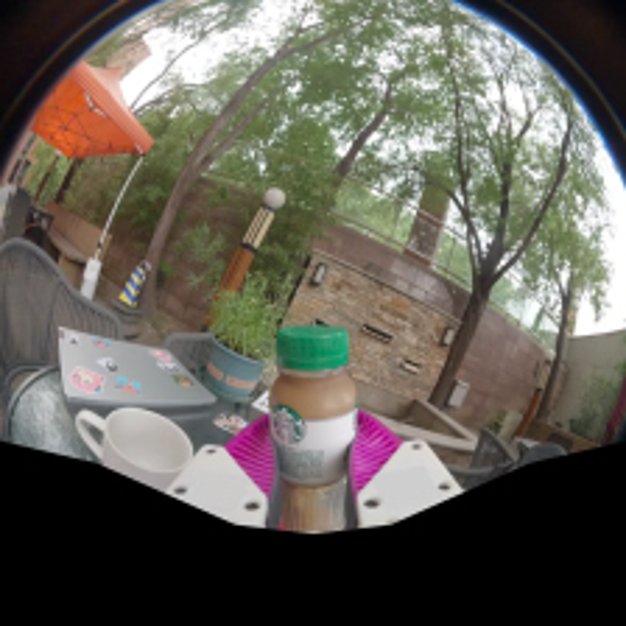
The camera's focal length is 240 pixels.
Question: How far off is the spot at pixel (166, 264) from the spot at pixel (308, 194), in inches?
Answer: about 84.5 inches

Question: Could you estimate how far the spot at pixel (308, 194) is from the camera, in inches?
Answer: about 104.1 inches

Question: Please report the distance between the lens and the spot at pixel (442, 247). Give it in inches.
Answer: about 131.3 inches

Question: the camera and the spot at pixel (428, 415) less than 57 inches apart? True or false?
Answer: false

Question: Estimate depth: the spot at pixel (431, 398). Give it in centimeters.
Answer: about 344.6 centimeters

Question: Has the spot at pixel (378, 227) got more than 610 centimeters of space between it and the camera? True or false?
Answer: false

